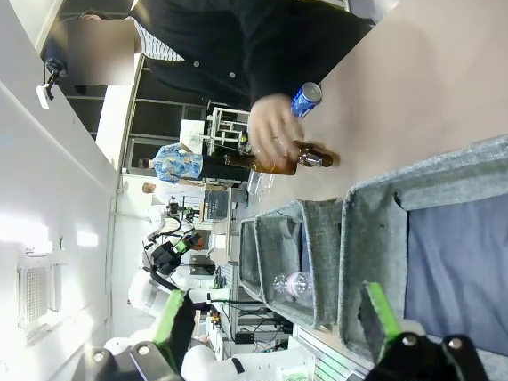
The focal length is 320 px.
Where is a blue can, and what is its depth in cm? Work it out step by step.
Position in the image: (308, 96)
Opposite edges: (298, 92), (313, 107)
Size in pixels = sqrt((313 - 298)^2 + (107 - 92)^2) = 21 px
Real size ≈ 5.1 cm
Depth = focal length * real size / size in pixels = 320 * 5.1 / 21 = 77.7 cm
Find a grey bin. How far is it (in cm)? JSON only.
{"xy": [278, 226], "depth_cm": 78.7}
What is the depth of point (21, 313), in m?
2.090
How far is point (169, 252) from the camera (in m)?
0.979
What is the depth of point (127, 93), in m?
5.241
